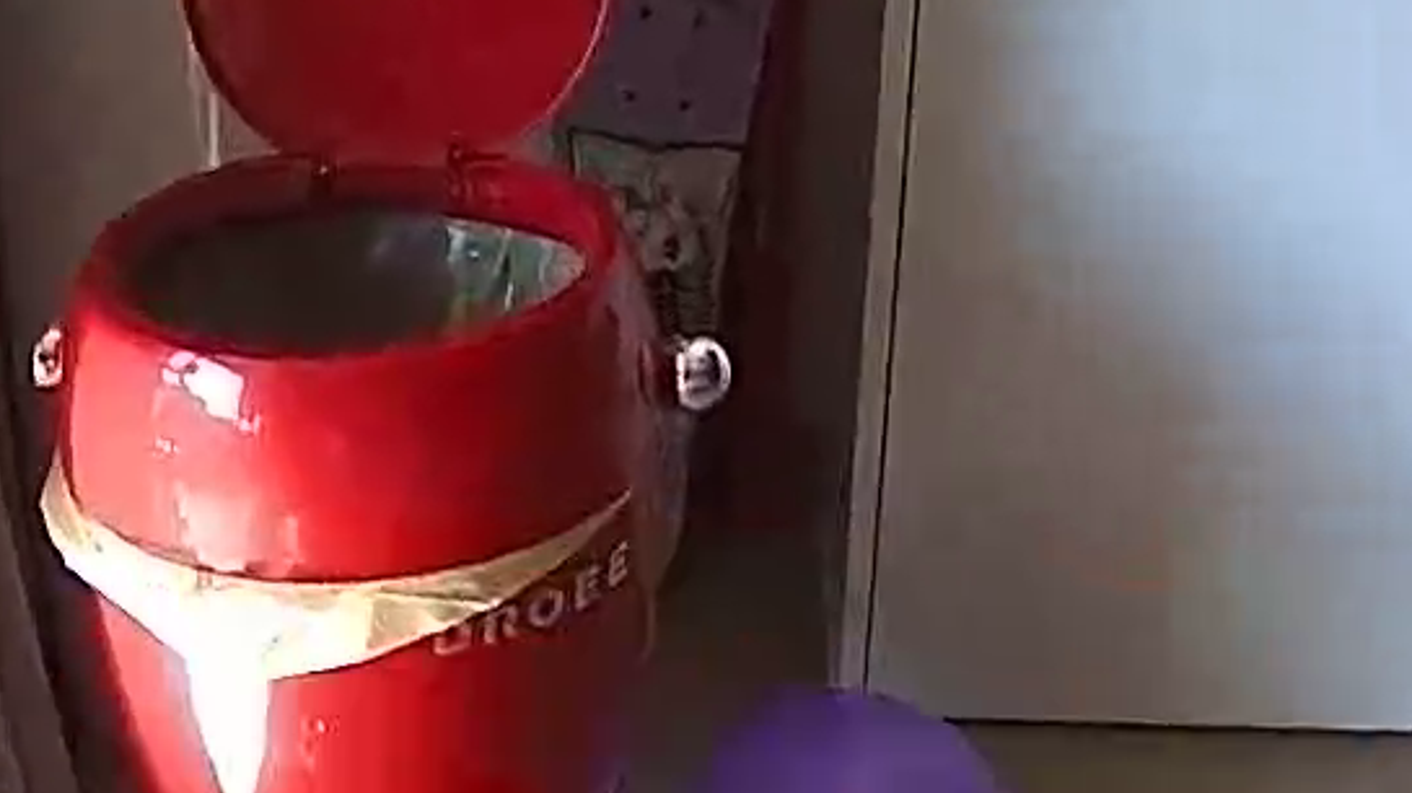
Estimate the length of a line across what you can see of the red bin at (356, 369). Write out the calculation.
True span ≈ 24.8 cm
Opposite edges: (53, 352), (667, 402)
Apparent span = √((667 − 53)² + (402 − 352)²) = 616 px
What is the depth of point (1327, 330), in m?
1.24
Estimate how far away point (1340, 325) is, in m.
1.24
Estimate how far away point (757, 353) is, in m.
1.46
